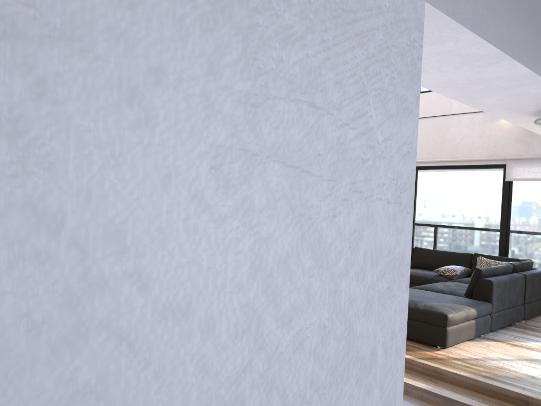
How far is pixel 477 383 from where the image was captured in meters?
3.63

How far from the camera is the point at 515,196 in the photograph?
6997 millimetres

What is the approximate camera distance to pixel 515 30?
7.51ft

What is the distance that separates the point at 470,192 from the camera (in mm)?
7497

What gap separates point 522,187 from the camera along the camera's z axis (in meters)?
6.93

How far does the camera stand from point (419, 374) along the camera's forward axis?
3.98m

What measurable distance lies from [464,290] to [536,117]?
2540 millimetres

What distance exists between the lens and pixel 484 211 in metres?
7.33

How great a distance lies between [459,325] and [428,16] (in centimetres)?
344

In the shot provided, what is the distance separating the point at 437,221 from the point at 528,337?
3139mm

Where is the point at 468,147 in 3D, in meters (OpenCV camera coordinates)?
(3.15, -1.00, 7.45)

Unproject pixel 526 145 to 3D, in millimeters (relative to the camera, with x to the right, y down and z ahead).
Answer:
(3736, -948, 6823)

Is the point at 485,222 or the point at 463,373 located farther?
the point at 485,222

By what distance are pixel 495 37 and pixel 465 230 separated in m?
5.91

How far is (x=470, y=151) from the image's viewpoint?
7421 millimetres

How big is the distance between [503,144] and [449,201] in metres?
1.22

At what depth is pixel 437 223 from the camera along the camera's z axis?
789cm

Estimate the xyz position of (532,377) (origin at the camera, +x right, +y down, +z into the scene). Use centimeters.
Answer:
(209, 134, 375)

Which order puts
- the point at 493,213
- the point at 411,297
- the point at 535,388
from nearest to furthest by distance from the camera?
1. the point at 535,388
2. the point at 411,297
3. the point at 493,213

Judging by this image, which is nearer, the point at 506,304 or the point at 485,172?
the point at 506,304

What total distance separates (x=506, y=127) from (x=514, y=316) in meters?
3.03

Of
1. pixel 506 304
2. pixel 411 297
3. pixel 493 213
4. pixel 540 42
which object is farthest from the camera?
pixel 493 213

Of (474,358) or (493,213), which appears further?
(493,213)
